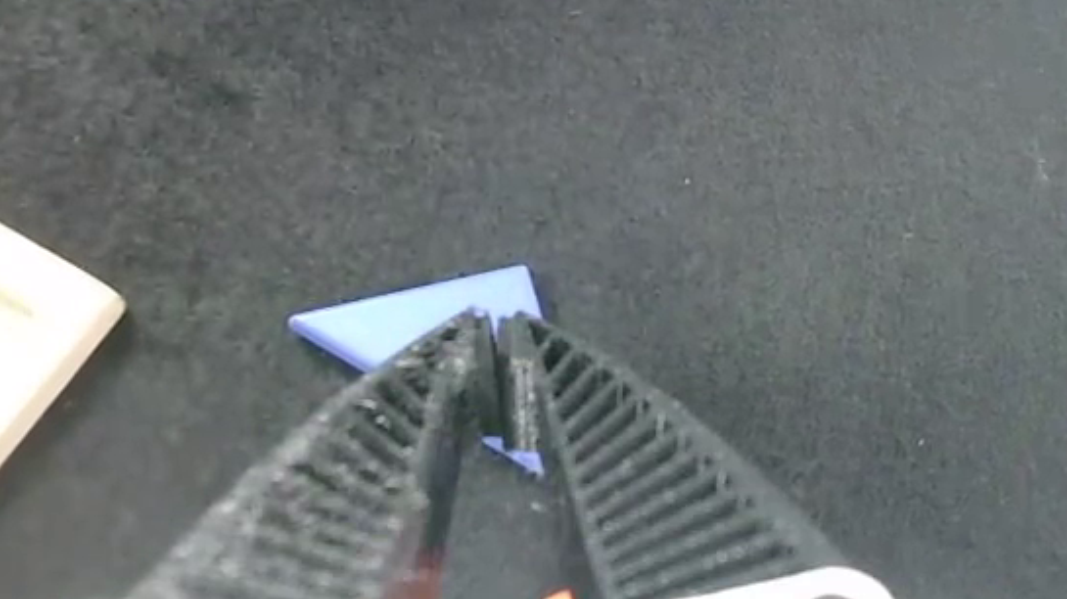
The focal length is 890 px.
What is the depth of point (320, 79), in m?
0.20
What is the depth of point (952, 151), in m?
0.23
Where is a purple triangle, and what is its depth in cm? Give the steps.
Pixel: (390, 318)
Edge pixels: (314, 346), (536, 296)
Apparent size = √((536 - 314)² + (346 - 296)²) = 228 px
Real size ≈ 4.4 cm
Depth = focal length · real size / apparent size = 890 · 4.4 / 228 = 17.2 cm
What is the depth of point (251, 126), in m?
0.19
